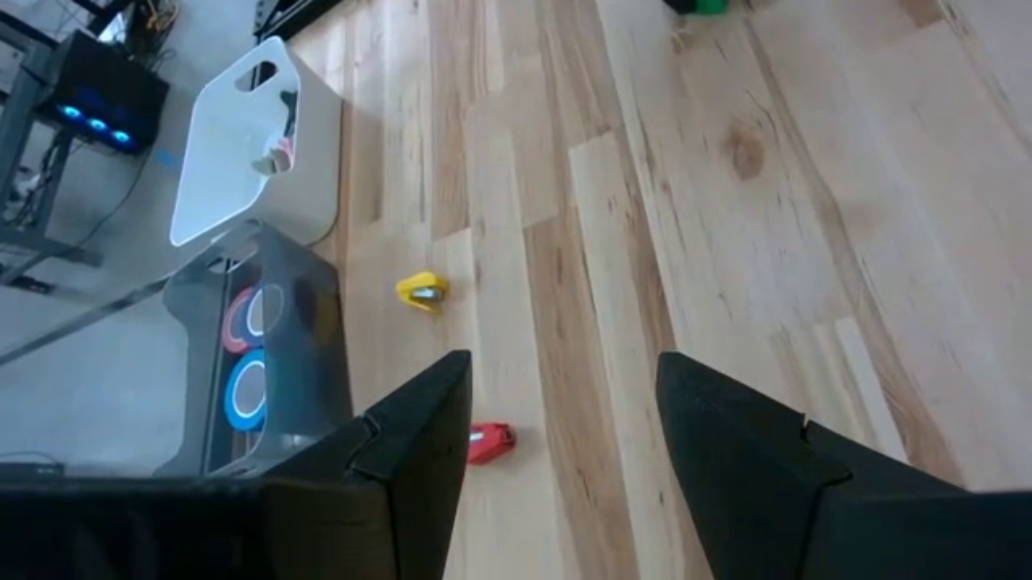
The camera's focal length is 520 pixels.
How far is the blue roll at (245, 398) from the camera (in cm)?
41.6
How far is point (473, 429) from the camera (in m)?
0.335
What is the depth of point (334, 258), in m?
0.480
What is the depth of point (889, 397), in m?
0.241
